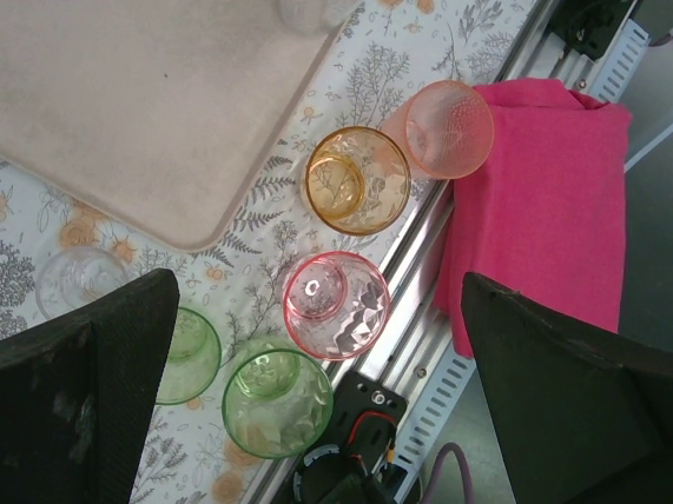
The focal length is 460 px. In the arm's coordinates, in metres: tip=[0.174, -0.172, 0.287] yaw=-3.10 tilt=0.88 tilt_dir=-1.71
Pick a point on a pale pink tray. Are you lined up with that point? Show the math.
Pale pink tray: at (131, 68)
Spot straight below the gripper: (259, 241)
Error right in the image ≈ -0.111 m
Error up in the image ≈ 0.151 m
Image right, in the arm's axes = (cos(yaw), sin(yaw)) = (cos(-3.10), sin(-3.10)) = (-0.999, -0.042)
Image up, in the arm's axes = (-sin(yaw), cos(yaw)) = (0.042, -0.999)
Move = error right × image right + error up × image up = -0.111 × (-0.999, -0.042) + 0.151 × (0.042, -0.999) = (0.117, -0.146) m
Target = tip + move = (0.174, -0.172) + (0.117, -0.146) = (0.291, -0.318) m
Length of the move = √(0.117² + (-0.146)²) = 0.187 m
Lined up (within 0.02 m)? 0.187 ≥ 0.02, so no
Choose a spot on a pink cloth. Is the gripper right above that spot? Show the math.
Pink cloth: at (539, 214)
Spot straight below the gripper: (259, 241)
Error right in the image ≈ 0.257 m
Error up in the image ≈ 0.023 m
Image right, in the arm's axes = (cos(yaw), sin(yaw)) = (cos(-3.10), sin(-3.10)) = (-0.999, -0.042)
Image up, in the arm's axes = (-sin(yaw), cos(yaw)) = (0.042, -0.999)
Move = error right × image right + error up × image up = 0.257 × (-0.999, -0.042) + 0.023 × (0.042, -0.999) = (-0.256, -0.034) m
Target = tip + move = (0.174, -0.172) + (-0.256, -0.034) = (-0.082, -0.206) m
Length of the move = √((-0.256)² + (-0.034)²) = 0.258 m
Lined up (within 0.02 m)? 0.258 ≥ 0.02, so no
